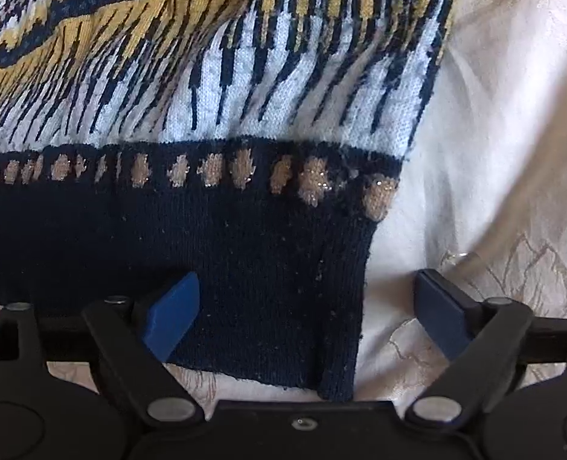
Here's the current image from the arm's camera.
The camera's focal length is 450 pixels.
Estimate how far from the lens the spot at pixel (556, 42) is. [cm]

Around 11.8 centimetres.

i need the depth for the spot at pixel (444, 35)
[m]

I'd estimate 0.126 metres.

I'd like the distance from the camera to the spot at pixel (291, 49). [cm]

Roughly 14.7 centimetres from the viewpoint.

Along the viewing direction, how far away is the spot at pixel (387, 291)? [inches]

About 5.3 inches.

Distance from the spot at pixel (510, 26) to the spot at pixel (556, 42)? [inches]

About 0.7 inches.

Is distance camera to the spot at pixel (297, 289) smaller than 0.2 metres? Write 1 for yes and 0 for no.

1

